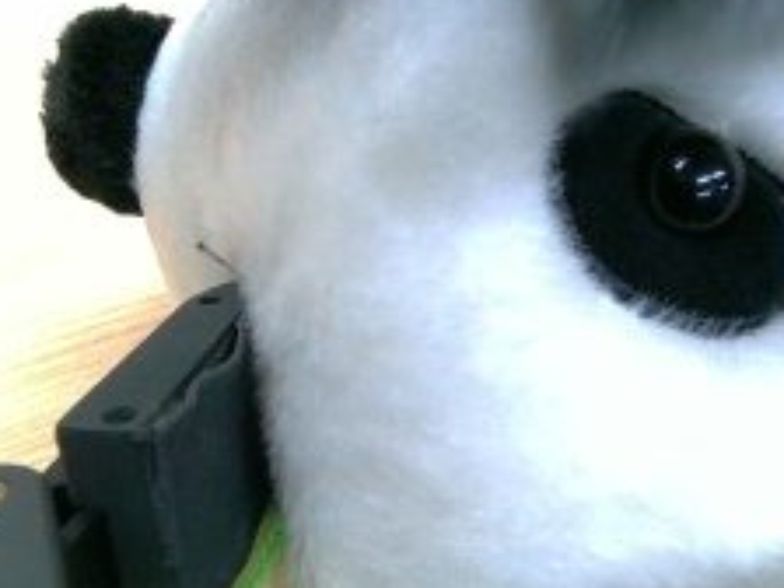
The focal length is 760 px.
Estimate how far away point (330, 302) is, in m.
0.088
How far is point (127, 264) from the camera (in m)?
0.170
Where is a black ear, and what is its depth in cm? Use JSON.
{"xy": [96, 75], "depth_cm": 12.3}
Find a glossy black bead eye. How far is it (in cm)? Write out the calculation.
Position in the image: (694, 173)
Endpoints: (652, 157), (736, 208)
Apparent span = sqrt((736 - 652)^2 + (208 - 157)^2) = 98 px
Real span: about 1.1 cm
Distance from the camera = focal length * real span / apparent span = 760 * 1.1 / 98 = 8.5 cm
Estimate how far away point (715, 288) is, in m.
0.084
